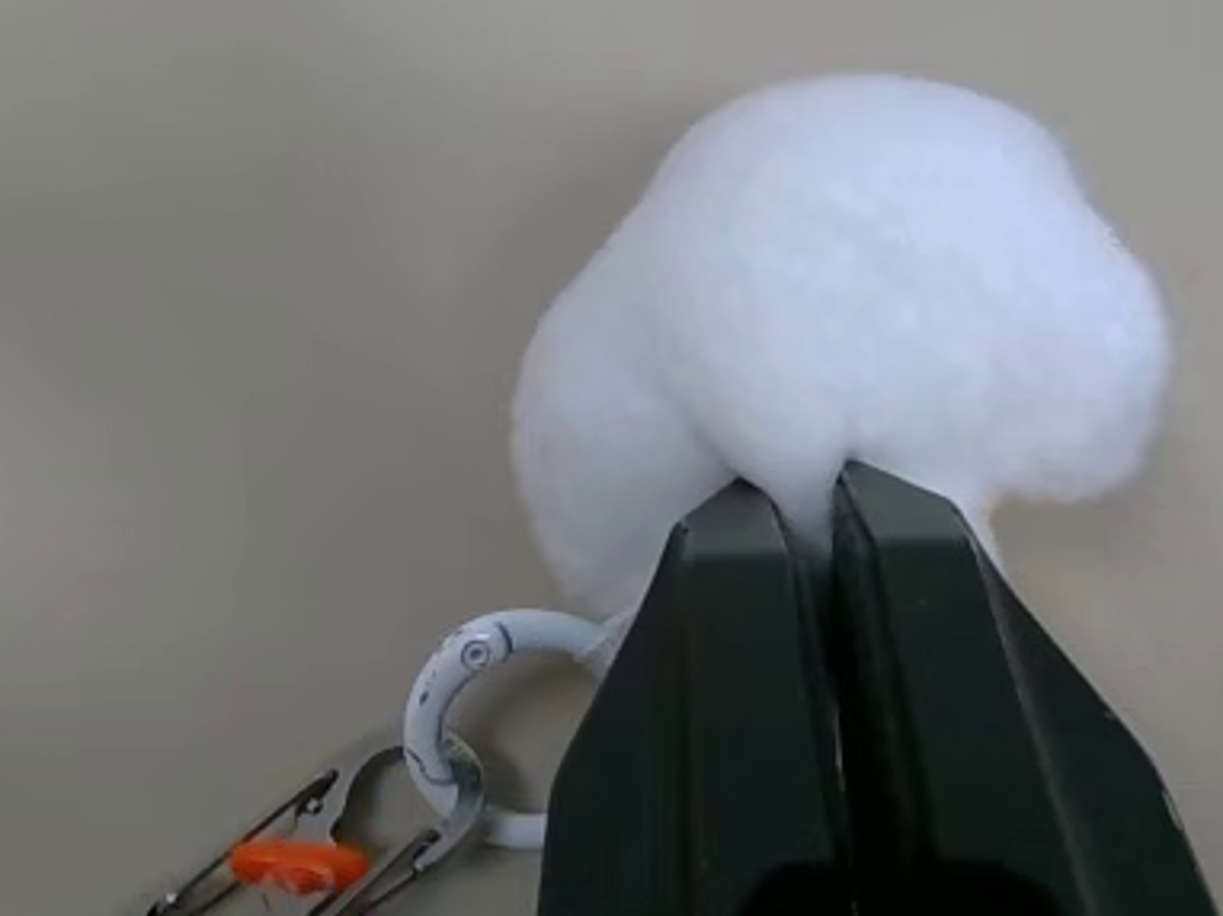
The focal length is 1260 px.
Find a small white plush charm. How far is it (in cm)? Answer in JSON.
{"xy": [869, 264], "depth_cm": 9.9}
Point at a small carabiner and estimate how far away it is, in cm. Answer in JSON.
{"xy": [315, 808], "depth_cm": 11.3}
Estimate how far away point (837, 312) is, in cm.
9.7
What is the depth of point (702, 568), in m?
0.074
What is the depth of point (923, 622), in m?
0.070
